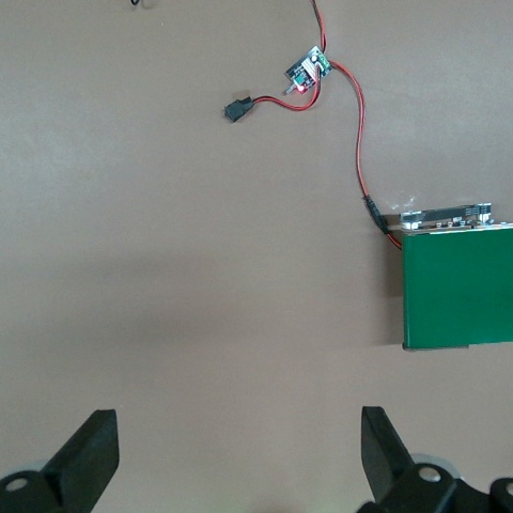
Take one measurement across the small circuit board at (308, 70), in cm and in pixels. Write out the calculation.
True size ~ 6.5 cm
Opposite edges: (284, 92), (324, 57)
Apparent size = sqrt((324 - 284)**2 + (92 - 57)**2) = 53 px
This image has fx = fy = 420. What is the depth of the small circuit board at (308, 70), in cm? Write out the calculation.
Depth = focal length * true size / apparent size = 420 * 6.5 / 53 = 51.5 cm
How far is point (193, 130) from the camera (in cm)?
55.1
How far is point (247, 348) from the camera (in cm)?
61.2
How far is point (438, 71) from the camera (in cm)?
52.7
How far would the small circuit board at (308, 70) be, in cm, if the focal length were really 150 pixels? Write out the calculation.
Depth = focal length * true size / apparent size = 150 * 6.5 / 53 = 18.4 cm
